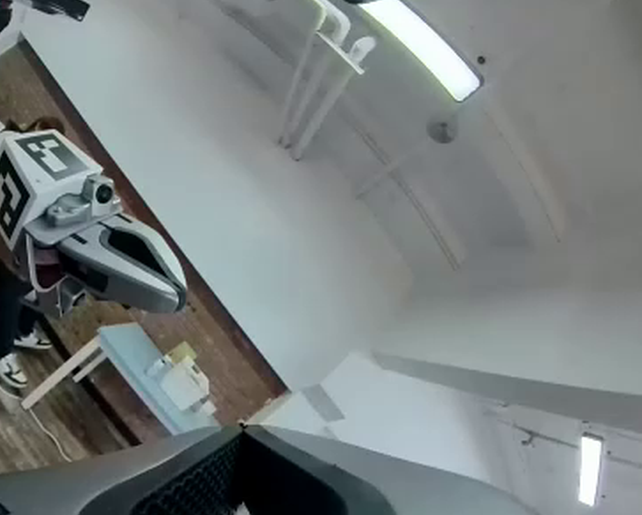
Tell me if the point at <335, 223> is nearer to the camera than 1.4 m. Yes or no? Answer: no
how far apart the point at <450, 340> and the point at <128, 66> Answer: 3.80 m
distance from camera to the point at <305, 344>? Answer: 2.25 m
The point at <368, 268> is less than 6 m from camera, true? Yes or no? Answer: yes
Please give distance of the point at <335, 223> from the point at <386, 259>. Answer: 0.63 m
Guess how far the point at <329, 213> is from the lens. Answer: 2.61 m
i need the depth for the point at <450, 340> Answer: 1.75 m
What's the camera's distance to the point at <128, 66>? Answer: 2.10 m
